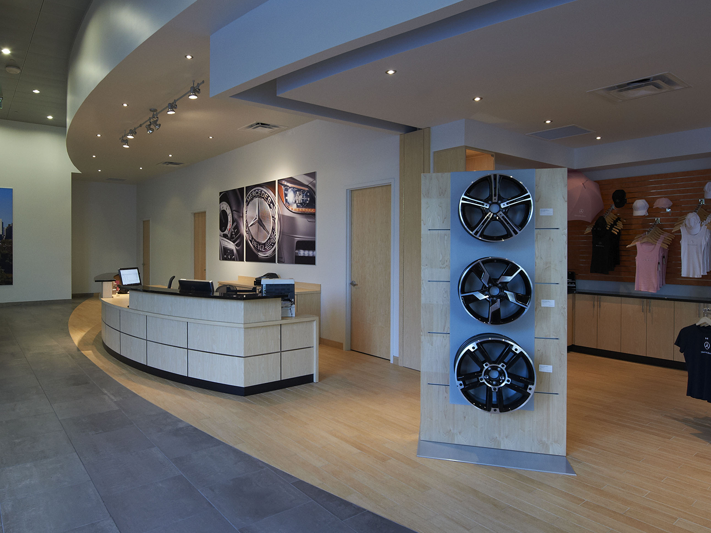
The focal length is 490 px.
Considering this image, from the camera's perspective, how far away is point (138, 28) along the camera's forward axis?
168 inches

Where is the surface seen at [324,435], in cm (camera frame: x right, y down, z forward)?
(-26, 133, 384)

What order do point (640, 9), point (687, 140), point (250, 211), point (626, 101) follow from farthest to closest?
1. point (250, 211)
2. point (687, 140)
3. point (626, 101)
4. point (640, 9)

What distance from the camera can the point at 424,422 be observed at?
375 centimetres

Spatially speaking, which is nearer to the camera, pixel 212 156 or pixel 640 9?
pixel 640 9

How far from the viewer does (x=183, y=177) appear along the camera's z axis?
11.1 meters

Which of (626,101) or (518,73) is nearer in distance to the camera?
(518,73)

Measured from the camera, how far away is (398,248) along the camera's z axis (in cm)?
621

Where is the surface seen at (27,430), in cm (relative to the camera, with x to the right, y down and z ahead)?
(-259, 130, 361)

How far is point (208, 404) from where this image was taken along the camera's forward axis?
4467mm

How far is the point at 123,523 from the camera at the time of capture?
2.45 metres

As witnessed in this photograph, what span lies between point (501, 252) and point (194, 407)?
2955 millimetres

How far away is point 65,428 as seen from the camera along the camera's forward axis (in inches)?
145

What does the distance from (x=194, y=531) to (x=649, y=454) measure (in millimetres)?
3242

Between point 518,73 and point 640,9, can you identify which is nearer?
point 640,9

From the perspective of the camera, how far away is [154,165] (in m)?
10.6

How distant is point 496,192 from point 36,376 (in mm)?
5070

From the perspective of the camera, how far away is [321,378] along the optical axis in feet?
18.2

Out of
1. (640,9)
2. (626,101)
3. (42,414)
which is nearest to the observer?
(640,9)

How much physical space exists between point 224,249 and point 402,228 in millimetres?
4774

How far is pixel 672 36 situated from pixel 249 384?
14.0ft

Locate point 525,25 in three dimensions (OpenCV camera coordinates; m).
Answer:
(1.02, -1.47, 3.13)

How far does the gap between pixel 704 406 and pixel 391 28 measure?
4575 millimetres
